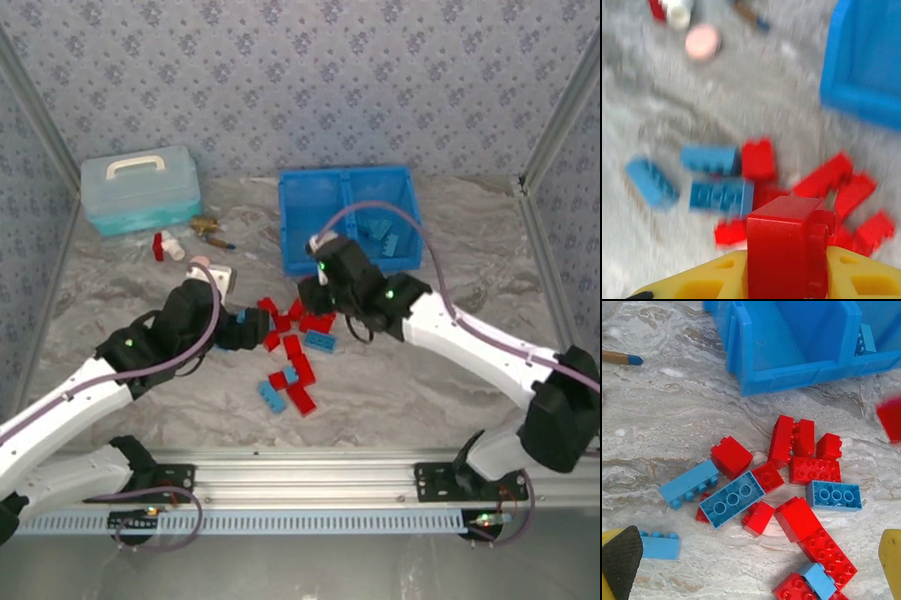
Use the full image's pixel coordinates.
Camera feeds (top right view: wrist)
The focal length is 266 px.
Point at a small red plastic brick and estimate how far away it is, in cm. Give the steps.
Position in the image: (781, 256)
Opposite edges: (747, 250), (826, 259)
Size in pixels = sqrt((826 - 747)**2 + (259 - 250)**2) = 80 px
Actual size ~ 2.5 cm
Distance from the camera = focal length * actual size / size in pixels = 266 * 2.5 / 80 = 8.3 cm
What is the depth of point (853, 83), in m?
0.311
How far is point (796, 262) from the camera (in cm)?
8.0
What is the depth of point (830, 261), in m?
0.079
